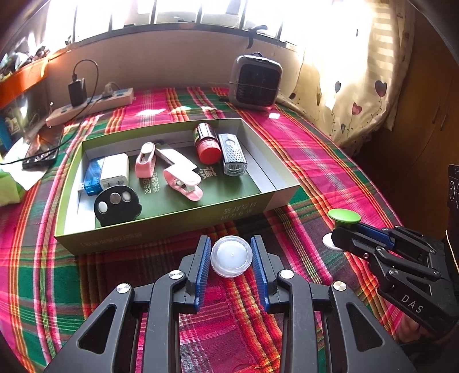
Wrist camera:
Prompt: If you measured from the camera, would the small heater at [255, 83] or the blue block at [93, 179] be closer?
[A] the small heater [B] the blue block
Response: B

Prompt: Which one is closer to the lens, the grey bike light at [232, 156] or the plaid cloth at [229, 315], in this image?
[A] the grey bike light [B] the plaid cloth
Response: B

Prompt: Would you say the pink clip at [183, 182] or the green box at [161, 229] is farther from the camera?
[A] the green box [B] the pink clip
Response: B

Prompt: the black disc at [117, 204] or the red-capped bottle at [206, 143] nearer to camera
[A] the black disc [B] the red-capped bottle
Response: A

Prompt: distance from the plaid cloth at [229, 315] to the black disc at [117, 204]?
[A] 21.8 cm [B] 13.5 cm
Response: B

